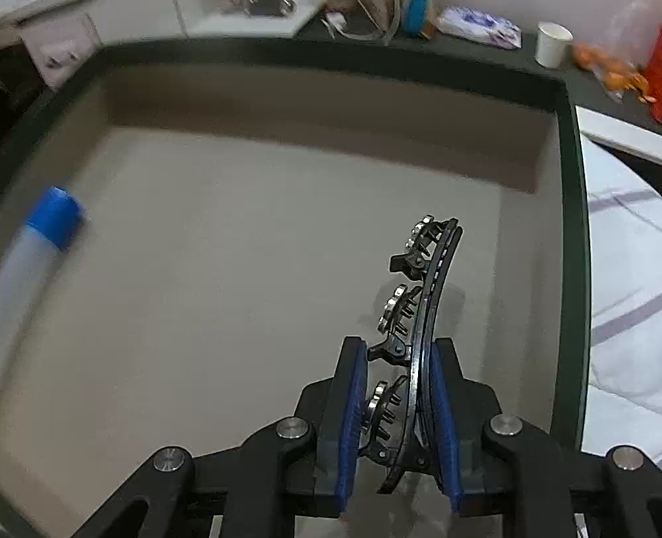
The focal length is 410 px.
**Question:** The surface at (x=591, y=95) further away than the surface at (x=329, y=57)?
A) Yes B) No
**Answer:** A

